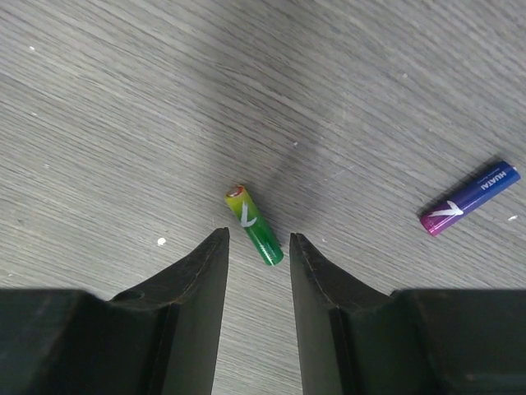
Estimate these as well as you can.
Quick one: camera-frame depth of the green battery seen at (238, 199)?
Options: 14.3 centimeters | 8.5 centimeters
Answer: 14.3 centimeters
